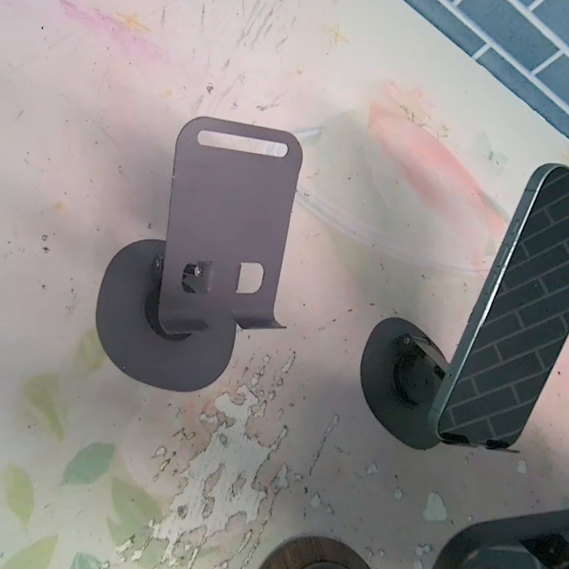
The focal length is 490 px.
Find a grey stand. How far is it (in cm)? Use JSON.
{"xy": [169, 314], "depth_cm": 21.8}
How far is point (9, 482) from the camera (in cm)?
22.3
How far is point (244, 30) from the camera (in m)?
0.392
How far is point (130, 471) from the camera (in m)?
0.248
